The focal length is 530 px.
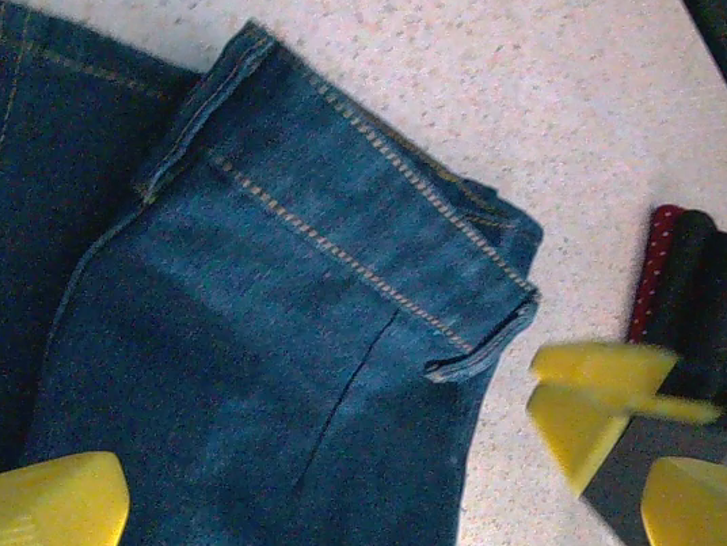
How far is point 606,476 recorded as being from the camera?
17.9 centimetres

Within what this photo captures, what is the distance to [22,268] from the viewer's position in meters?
0.164

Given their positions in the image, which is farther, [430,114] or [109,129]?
[430,114]

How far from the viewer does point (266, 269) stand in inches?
7.18

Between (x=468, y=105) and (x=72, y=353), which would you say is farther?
(x=468, y=105)

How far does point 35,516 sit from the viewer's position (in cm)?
7.1

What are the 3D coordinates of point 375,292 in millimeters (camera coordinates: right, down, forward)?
(5, 8, 204)

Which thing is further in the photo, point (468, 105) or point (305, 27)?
point (468, 105)

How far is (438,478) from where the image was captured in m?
0.252

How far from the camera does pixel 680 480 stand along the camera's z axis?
3.15 inches

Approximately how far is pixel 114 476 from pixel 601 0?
0.424 m

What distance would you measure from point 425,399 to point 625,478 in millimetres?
93

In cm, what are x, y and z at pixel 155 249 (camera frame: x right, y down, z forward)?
(-6.4, -0.7, 16.3)

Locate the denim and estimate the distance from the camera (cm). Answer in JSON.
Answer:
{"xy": [281, 344], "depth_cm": 19.5}

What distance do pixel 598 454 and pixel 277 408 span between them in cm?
11.7

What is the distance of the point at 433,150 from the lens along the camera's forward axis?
0.921 feet

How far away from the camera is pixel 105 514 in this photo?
88mm

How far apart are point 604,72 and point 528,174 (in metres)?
0.122
